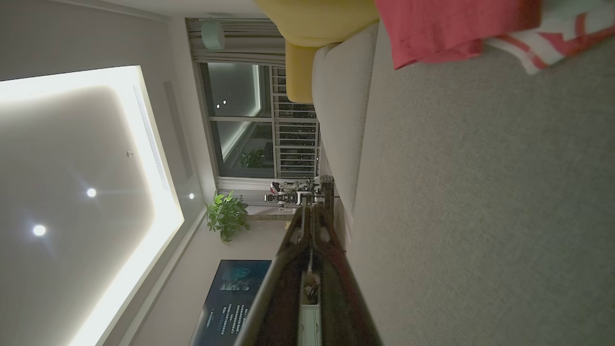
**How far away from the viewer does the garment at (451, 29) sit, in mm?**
137 mm

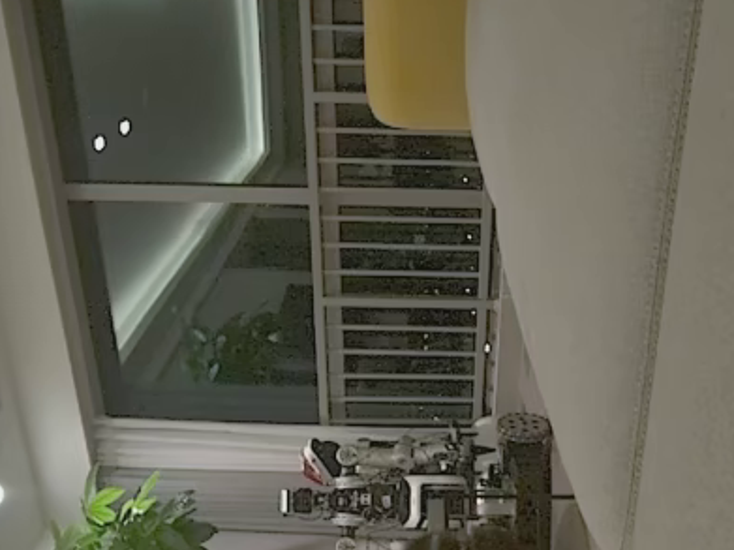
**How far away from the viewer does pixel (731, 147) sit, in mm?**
328 mm

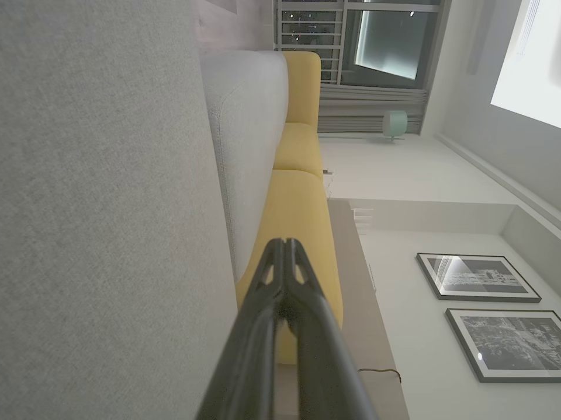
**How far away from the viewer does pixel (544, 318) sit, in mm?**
1461 mm

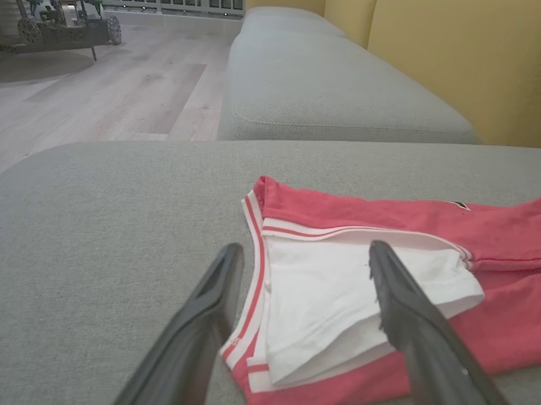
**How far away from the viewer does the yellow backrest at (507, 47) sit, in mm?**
633 mm

